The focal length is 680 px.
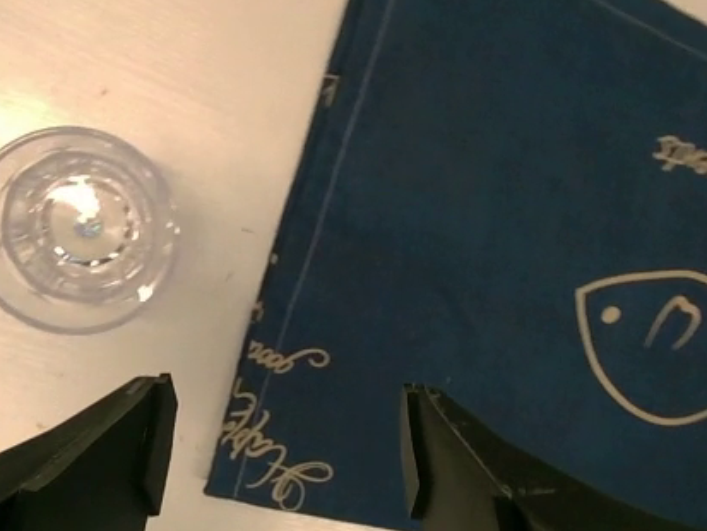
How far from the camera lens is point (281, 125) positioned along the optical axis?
0.37 meters

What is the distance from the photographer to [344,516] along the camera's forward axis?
0.41 metres

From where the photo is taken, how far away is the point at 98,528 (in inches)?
4.04

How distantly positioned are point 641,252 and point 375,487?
0.23m

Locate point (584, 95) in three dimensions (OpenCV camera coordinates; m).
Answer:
(0.141, -0.103, 0.430)

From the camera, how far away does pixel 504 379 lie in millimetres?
434

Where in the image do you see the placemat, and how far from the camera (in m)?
(567,230), 0.437 m

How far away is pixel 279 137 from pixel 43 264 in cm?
14.2

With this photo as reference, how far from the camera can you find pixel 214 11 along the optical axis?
1.172ft

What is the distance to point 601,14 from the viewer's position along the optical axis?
0.43 meters

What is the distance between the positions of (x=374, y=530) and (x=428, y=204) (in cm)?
20.8

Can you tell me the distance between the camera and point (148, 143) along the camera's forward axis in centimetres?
35.3

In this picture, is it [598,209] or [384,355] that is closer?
[384,355]

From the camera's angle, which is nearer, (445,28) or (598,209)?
(445,28)

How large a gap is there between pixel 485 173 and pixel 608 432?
20.1 centimetres

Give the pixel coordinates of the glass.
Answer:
(72, 226)

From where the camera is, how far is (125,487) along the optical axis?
4.65 inches

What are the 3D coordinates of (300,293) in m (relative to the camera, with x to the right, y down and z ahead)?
(-0.031, 0.017, 0.386)

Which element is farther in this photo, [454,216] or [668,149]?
[668,149]
